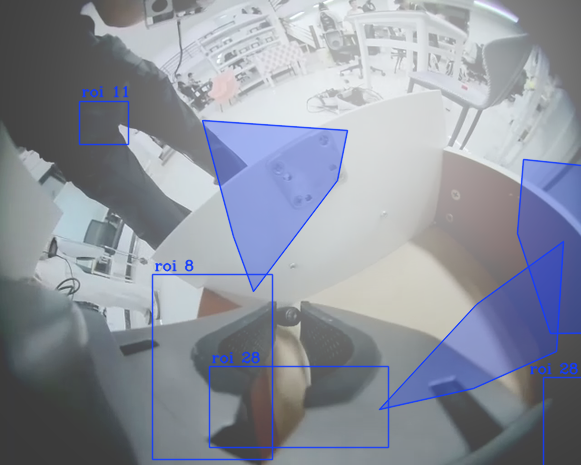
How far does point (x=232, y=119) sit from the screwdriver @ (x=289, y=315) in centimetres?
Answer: Just about 276 cm.
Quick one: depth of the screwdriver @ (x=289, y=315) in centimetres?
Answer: The screwdriver @ (x=289, y=315) sits about 10 cm away.
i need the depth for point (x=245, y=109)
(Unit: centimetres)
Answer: Depth: 185 cm.
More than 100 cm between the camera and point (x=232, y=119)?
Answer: Yes.
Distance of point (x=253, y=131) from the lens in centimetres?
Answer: About 133 cm from the camera.
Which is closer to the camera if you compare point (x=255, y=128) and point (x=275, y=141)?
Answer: Point (x=275, y=141), I think.
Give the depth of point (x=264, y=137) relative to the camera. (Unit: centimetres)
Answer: 117 cm or so.
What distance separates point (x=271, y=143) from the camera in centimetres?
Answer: Close to 109 cm.
